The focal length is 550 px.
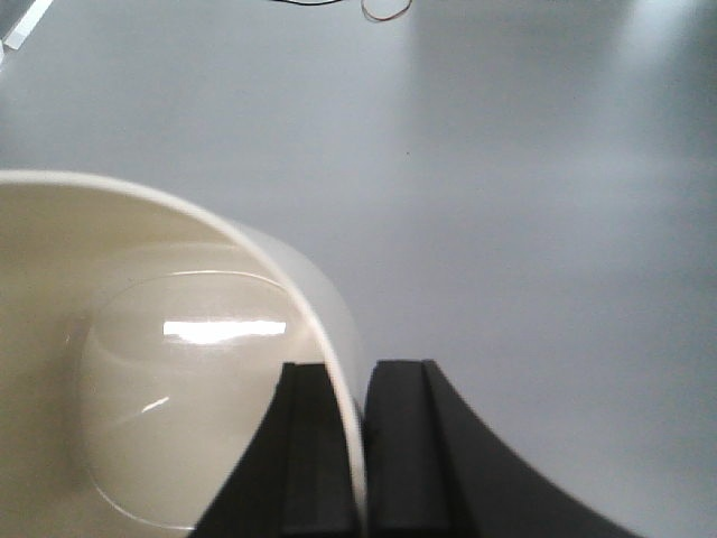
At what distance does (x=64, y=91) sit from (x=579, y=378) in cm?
182.4

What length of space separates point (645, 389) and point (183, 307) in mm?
1116

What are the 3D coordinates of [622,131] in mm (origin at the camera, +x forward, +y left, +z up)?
(1554, -746, 325)

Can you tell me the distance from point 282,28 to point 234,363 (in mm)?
2112

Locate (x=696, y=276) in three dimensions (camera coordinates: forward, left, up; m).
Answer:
(1.219, -0.748, -0.063)

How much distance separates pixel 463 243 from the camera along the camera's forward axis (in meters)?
1.331

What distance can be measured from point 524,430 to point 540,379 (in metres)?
0.113

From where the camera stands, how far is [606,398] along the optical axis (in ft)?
3.474

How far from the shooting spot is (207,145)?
165.3 centimetres

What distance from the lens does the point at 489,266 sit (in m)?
1.280

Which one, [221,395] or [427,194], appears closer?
[221,395]

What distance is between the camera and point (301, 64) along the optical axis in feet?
6.270

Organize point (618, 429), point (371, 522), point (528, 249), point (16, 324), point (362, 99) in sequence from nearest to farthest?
1. point (371, 522)
2. point (16, 324)
3. point (618, 429)
4. point (528, 249)
5. point (362, 99)

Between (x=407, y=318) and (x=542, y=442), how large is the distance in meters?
0.358

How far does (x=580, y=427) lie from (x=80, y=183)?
1079mm

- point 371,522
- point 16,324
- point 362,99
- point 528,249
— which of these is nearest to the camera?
point 371,522

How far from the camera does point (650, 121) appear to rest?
157.3 centimetres

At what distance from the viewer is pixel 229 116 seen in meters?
1.742

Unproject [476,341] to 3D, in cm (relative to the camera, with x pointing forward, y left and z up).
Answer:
(115.5, -25.4, -19.5)

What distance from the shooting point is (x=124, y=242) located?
0.146 metres

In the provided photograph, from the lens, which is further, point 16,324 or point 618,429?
point 618,429

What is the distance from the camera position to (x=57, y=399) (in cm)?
16.6

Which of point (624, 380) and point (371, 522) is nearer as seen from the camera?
point (371, 522)
